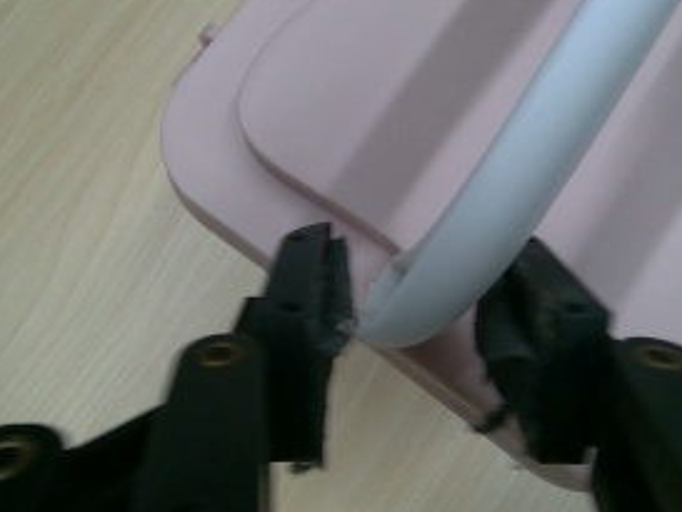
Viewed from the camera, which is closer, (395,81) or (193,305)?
(395,81)

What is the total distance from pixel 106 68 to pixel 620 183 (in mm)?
293

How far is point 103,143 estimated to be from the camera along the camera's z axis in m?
0.30

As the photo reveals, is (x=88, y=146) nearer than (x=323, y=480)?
No

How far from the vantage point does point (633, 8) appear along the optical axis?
63 millimetres

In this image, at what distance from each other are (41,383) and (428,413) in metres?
0.20

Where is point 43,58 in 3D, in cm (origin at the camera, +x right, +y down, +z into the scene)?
(-17.0, -11.3, 31.3)

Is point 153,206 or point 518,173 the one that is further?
point 153,206

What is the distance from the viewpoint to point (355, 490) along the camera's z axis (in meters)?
0.26

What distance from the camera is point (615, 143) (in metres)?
0.10

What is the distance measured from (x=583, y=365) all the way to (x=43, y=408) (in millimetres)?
284

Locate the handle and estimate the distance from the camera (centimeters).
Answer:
[530,168], 6.8 centimeters

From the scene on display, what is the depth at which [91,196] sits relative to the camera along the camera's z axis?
29.6 centimetres

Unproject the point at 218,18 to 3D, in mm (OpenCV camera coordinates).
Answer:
(-69, -135, 306)

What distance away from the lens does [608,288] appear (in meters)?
0.10

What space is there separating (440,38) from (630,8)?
5.9 cm

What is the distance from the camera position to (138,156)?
29.7 centimetres

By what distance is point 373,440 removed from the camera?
262 mm
